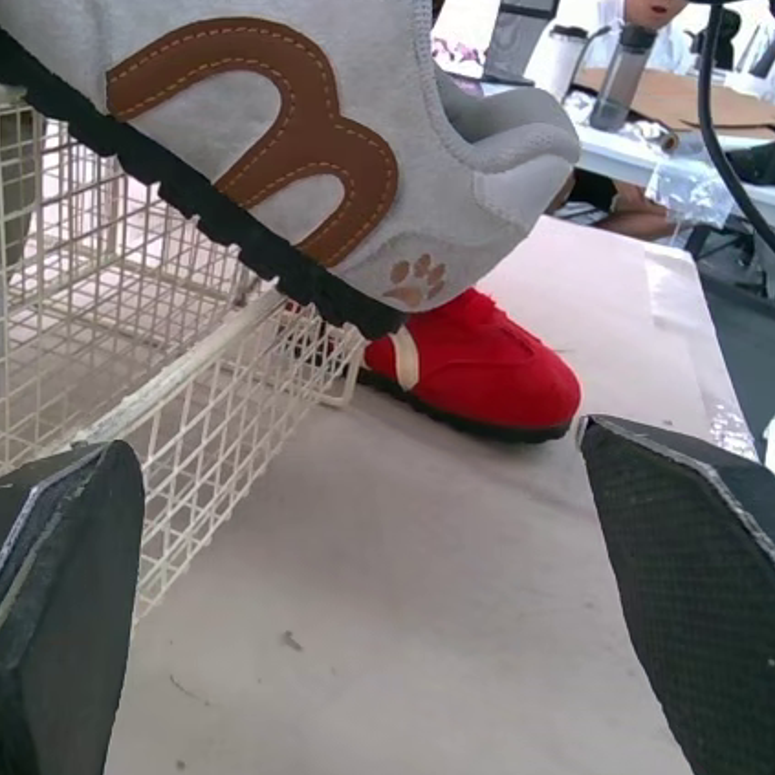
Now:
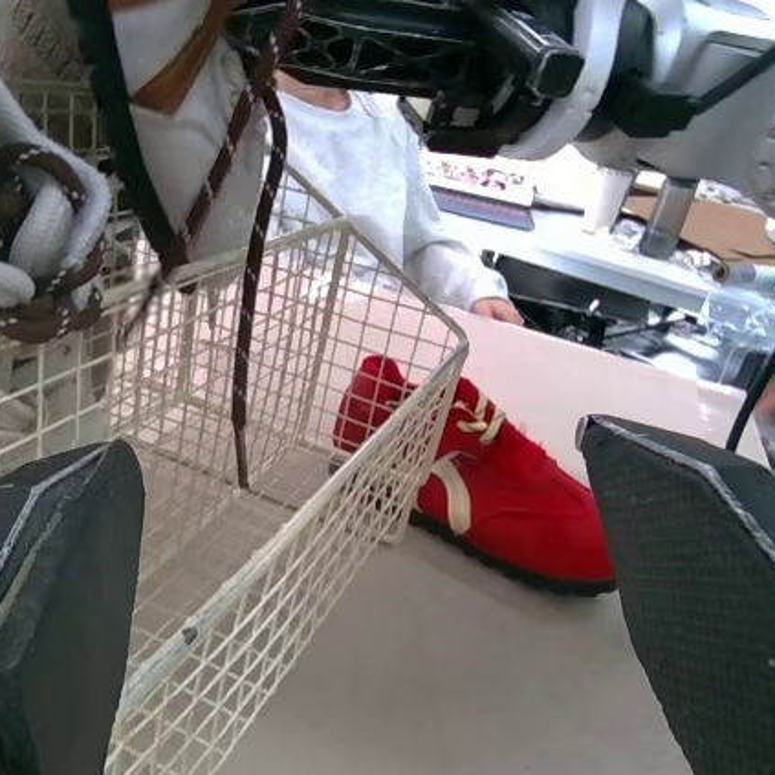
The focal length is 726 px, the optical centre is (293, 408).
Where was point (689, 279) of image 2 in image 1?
[639, 151]
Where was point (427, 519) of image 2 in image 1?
[376, 377]
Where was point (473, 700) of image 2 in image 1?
[422, 544]
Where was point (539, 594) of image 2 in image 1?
[487, 444]
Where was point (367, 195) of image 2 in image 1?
hidden
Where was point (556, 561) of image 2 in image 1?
[504, 410]
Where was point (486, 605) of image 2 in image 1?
[434, 456]
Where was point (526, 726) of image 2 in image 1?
[474, 565]
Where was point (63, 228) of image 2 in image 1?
out of view
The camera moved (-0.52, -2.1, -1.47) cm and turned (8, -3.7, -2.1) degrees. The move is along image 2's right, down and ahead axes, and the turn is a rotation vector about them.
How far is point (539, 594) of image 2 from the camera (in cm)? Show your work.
Match in image 1: (487, 444)
Lens distortion: small
Without the rotation = (487, 444) rotated by (-8, 3.7, 2.1) degrees = (539, 557)
Shift in y = 557 − 594 = -37 px
Pixels from centre = 557 − 408 = 149 px
Depth = (focal length × move down − pixels from centre × move ahead) / shift = (726 × (-2.1) − 149 × (-1.47)) / (-37) = (-1524.6 − (-219.03)) / (-37) = -1305.57 / (-37) = 35.3 cm
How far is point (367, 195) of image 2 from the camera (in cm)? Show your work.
Match in image 1: hidden, so can't triangulate
Depth ≈ 109.3 cm
